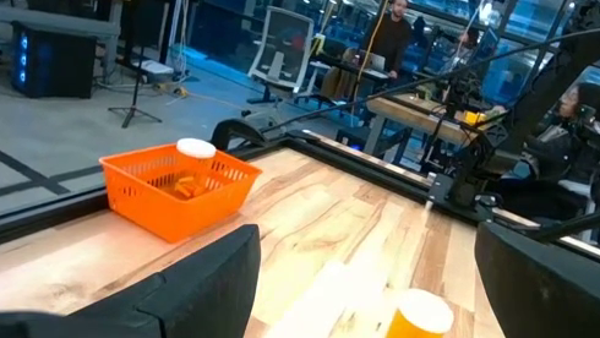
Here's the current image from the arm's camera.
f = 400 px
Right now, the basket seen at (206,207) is 33.1 cm from the gripper tips.
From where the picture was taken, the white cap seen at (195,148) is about 47.3 cm away.
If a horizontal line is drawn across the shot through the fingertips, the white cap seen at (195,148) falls above it.
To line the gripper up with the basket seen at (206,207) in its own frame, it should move 14.5 cm left and 11.7 cm down.
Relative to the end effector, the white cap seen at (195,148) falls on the left.
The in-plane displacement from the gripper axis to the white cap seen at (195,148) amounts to 18.0 cm left and 7.9 cm down.
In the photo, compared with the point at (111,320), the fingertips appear higher.
